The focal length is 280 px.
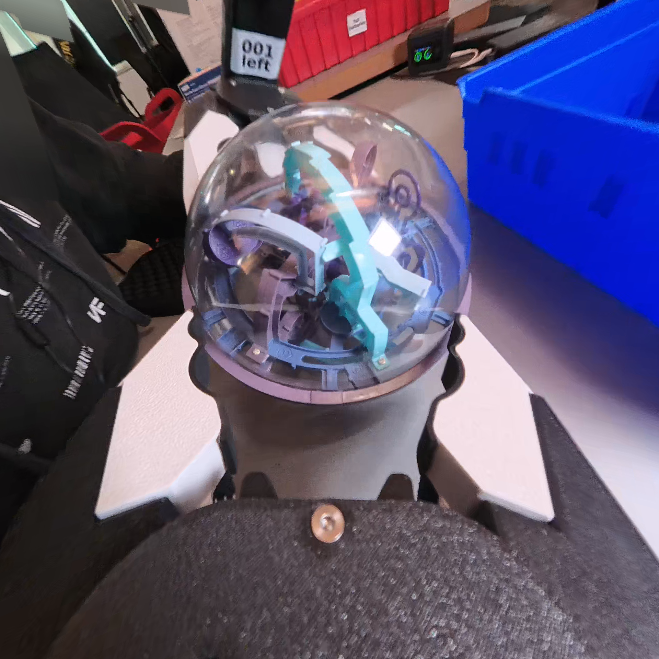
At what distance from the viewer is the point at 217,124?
192 mm

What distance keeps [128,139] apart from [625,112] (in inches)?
44.45

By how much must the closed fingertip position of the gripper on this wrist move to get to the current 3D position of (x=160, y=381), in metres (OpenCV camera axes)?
(-0.052, 0.030, -0.068)

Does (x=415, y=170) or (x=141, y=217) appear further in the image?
(x=141, y=217)

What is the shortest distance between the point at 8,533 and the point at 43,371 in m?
0.115

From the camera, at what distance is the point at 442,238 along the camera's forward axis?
0.115 metres

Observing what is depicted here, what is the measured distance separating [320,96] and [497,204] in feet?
1.771

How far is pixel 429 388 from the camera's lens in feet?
0.618

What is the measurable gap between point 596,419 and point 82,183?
527 millimetres

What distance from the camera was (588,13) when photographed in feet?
7.357

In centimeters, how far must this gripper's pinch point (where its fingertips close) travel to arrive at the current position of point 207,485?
10.5

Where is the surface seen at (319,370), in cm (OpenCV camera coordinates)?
(-0.4, 1.8, 11.9)

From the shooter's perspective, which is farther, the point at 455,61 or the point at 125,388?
the point at 455,61

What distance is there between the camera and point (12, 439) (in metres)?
0.204

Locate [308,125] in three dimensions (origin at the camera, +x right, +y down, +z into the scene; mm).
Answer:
(-9, -84, 114)

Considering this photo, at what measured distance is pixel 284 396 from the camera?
12.3 cm

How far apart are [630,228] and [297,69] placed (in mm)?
724

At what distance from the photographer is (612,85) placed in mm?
248

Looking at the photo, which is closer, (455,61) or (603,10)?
(603,10)

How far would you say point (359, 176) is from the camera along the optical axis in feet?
0.357

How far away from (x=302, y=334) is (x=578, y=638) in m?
0.099

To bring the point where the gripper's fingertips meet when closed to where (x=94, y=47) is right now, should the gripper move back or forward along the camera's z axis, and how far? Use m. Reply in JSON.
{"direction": "forward", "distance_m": 2.331}

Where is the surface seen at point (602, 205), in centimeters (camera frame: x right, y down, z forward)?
(15.9, -7.2, 16.0)

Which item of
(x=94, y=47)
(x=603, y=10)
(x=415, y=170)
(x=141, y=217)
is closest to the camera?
(x=415, y=170)

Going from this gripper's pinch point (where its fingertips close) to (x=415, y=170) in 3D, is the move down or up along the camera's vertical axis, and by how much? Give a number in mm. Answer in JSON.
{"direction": "up", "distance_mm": 50}

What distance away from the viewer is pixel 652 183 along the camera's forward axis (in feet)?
0.435

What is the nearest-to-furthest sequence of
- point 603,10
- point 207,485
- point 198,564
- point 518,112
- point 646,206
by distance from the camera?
point 198,564 → point 207,485 → point 646,206 → point 518,112 → point 603,10
